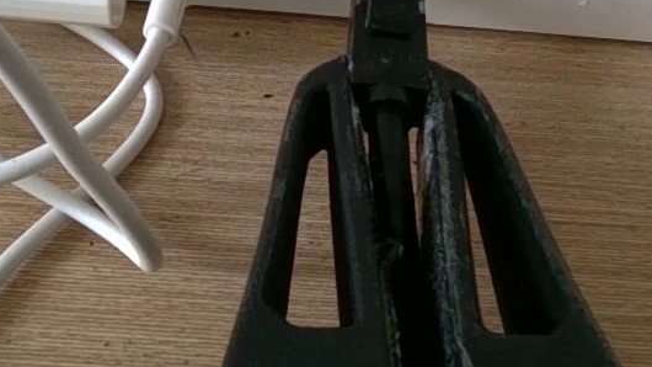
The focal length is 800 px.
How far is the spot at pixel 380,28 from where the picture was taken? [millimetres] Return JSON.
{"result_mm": 122}
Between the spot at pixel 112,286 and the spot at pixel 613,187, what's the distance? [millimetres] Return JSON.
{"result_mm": 92}
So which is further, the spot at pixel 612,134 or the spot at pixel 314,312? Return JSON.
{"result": "spot at pixel 612,134"}
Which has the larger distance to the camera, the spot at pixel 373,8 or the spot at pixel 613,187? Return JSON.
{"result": "spot at pixel 613,187"}
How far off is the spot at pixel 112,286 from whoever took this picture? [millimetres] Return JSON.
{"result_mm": 132}
